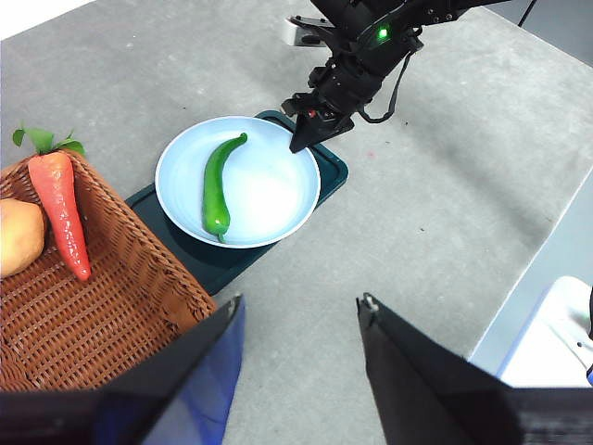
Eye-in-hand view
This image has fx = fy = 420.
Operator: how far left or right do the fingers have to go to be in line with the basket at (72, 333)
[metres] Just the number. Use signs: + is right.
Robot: -0.229
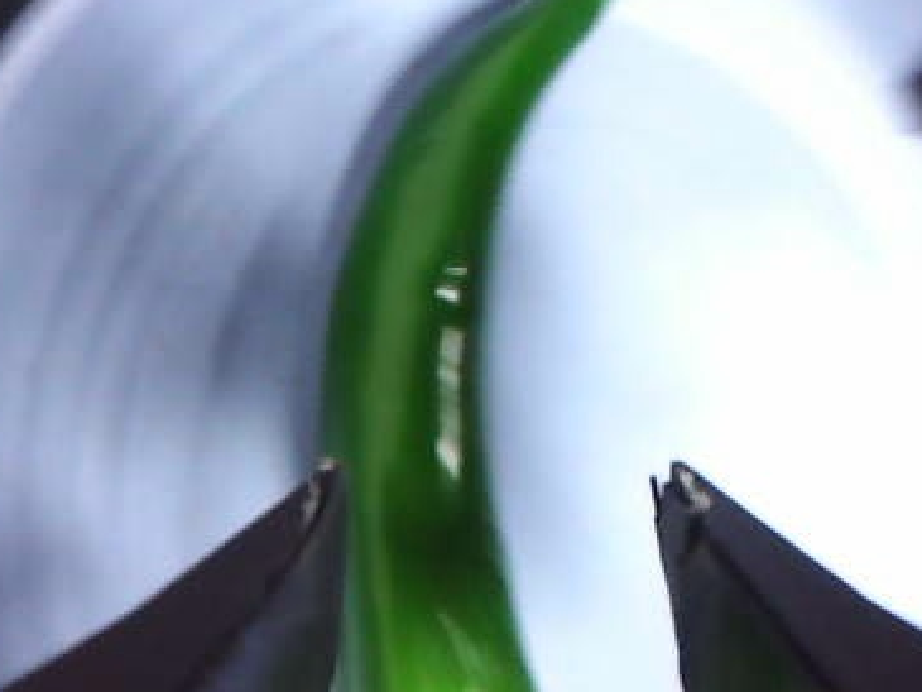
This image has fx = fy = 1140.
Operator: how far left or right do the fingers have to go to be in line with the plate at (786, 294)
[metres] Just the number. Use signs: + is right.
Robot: 0.060
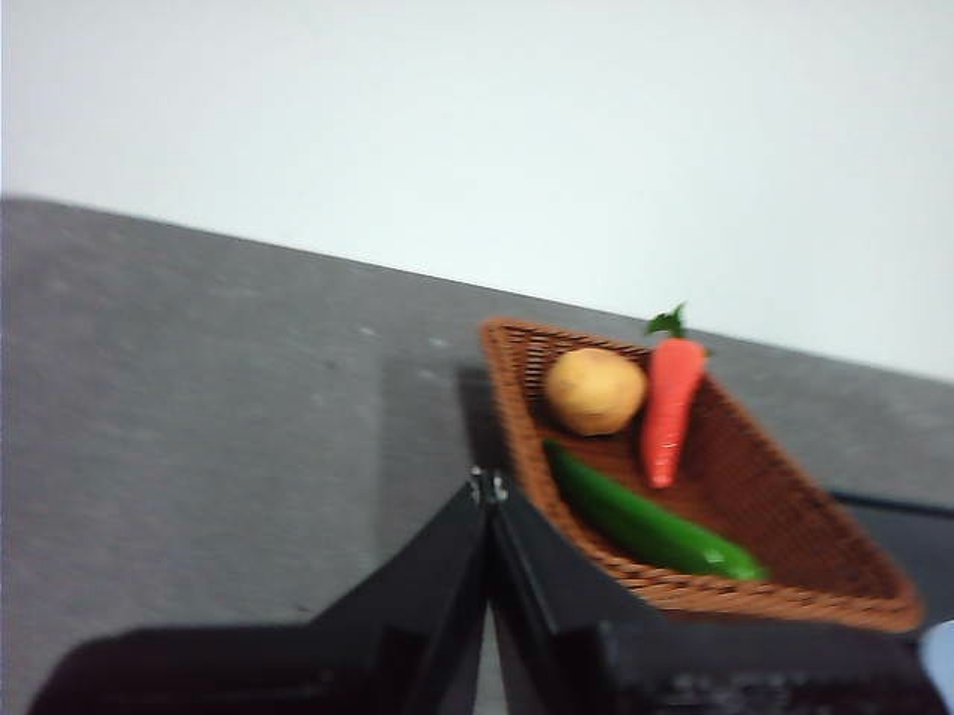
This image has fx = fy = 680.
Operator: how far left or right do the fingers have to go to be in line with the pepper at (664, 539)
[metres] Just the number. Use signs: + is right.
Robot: 0.094
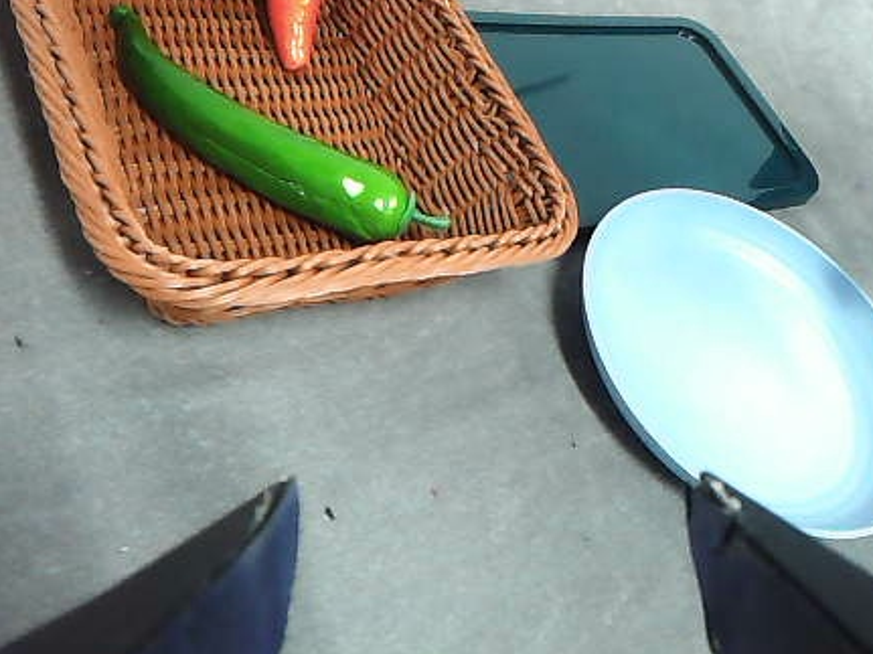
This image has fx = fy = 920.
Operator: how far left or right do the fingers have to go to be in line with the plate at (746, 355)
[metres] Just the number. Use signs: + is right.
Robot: 0.129
